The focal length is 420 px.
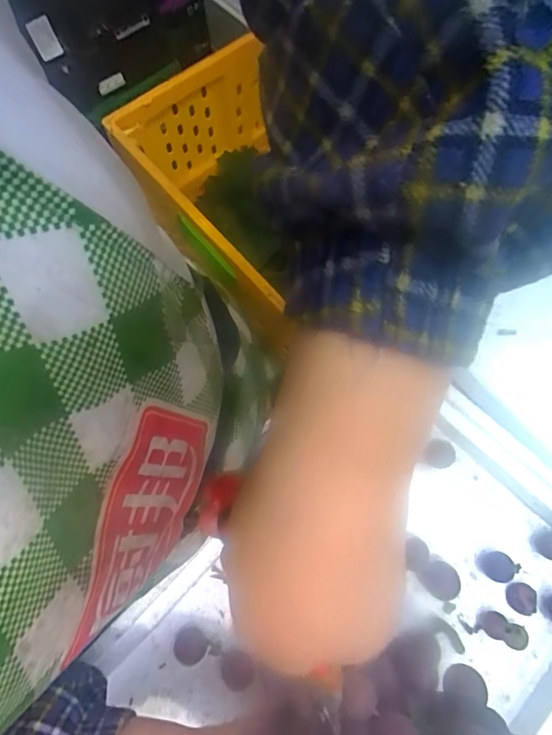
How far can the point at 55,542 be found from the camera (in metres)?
0.163

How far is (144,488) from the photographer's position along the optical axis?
21.3 cm

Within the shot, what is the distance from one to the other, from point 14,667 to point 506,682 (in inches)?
14.29

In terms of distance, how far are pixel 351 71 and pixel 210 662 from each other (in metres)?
0.402

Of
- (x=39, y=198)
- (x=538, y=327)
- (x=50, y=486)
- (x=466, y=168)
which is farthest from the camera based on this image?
(x=538, y=327)

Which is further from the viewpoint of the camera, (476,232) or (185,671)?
(185,671)

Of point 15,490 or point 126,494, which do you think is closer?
point 15,490

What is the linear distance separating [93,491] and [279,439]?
10.9 cm

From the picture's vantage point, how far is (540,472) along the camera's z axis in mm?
342

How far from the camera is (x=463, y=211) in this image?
7.7cm

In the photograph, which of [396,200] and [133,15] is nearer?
[396,200]

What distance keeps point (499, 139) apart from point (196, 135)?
2.102ft

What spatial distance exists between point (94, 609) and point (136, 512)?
1.74 inches

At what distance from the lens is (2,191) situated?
0.117 m

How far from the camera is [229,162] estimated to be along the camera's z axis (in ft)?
2.206

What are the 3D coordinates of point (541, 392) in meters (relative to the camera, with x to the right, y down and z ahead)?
(0.255, 0.024, 0.401)

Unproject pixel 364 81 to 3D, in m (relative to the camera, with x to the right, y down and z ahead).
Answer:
(0.019, -0.060, 0.087)

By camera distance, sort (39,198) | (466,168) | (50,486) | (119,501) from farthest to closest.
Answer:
(119,501) > (50,486) > (39,198) > (466,168)

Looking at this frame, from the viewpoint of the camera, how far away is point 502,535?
36.2cm

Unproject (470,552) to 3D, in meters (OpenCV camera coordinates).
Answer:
(0.166, 0.159, 0.359)

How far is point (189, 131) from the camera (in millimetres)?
599

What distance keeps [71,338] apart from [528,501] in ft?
1.229

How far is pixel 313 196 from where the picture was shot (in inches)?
3.32
